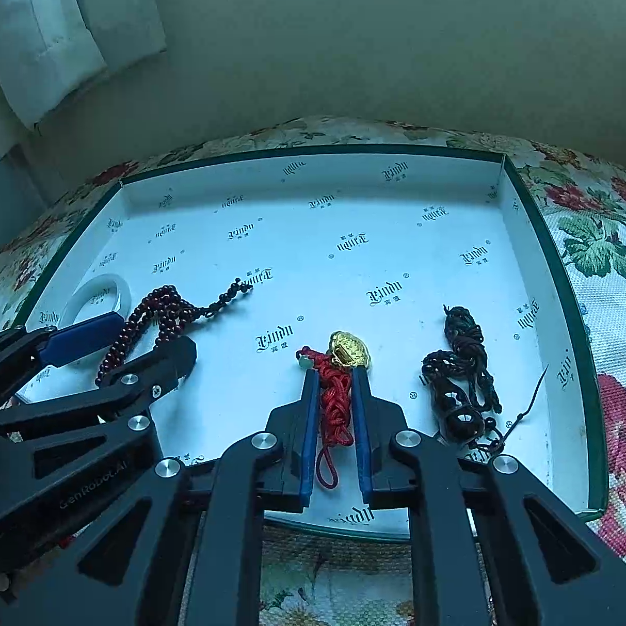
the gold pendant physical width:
17 mm
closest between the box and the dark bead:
the box
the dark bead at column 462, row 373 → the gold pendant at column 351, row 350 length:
48 mm
